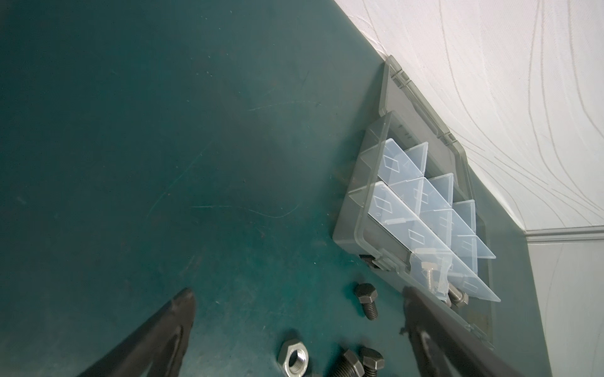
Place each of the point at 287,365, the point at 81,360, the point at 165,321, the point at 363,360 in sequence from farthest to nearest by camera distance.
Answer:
the point at 363,360 → the point at 287,365 → the point at 81,360 → the point at 165,321

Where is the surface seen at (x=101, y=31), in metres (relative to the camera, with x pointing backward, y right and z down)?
(-0.170, -0.158, -0.112)

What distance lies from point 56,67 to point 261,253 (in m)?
0.20

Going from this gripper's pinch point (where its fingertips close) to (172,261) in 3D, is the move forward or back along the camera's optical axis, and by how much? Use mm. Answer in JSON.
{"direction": "forward", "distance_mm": 65}

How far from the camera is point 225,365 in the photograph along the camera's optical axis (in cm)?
16.1

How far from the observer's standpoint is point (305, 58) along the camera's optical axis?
0.984ft

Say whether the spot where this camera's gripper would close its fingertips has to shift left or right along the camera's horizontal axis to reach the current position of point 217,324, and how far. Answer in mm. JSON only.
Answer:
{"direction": "left", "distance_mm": 62}

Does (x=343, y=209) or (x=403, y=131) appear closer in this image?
(x=343, y=209)

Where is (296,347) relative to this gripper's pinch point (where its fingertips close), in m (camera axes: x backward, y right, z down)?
(-0.089, -0.001, 0.083)

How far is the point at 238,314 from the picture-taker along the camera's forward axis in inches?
6.87

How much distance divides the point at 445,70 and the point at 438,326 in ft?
1.63

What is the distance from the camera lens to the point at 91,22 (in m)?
0.17

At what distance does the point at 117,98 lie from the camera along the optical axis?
165mm

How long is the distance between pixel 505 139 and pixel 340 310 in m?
0.55

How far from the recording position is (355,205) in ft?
0.78

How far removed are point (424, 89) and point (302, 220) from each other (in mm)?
426

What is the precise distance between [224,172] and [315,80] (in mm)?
188

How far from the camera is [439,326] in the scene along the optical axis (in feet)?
0.25

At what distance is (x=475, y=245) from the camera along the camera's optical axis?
1.041 ft

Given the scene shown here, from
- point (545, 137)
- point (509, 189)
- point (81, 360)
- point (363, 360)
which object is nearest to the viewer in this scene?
point (81, 360)

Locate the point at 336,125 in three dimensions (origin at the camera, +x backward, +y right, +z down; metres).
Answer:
(-0.302, 0.054, -0.074)

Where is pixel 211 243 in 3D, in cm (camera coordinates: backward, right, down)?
(-17.6, -7.2, 4.8)

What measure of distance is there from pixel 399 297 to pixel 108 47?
1.299 feet

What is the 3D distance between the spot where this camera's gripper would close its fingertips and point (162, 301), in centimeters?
11.4

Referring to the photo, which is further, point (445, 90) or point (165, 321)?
point (445, 90)

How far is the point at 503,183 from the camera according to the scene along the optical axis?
58.0 cm

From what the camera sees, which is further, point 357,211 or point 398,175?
point 398,175
